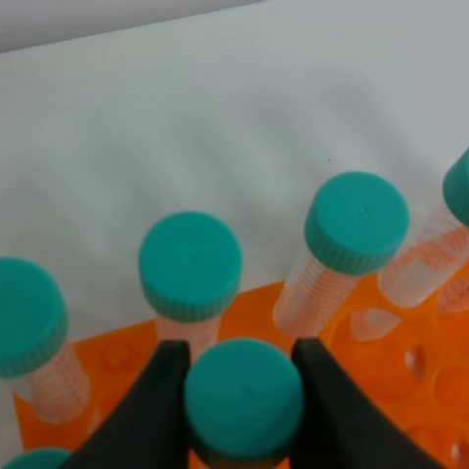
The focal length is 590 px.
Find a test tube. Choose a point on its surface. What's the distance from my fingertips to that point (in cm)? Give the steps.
Where the fingertips would meet: at (241, 381), depth ≈ 12.4 cm
Test tube: at (244, 399), depth ≈ 9.6 cm
Forward = object depth - fingertip depth = 9.6 - 12.4 = -2.8 cm
Right of the fingertips ≈ 0.0 cm
Down from the fingertips ≈ -0.4 cm
Distance = sqrt(forward^2 + right^2 + down^2) = sqrt((-2.8)^2 + 0.0^2 + (-0.4)^2) = 2.8 cm
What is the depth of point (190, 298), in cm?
11.2
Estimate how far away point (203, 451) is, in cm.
9.5
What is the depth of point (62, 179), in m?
0.256
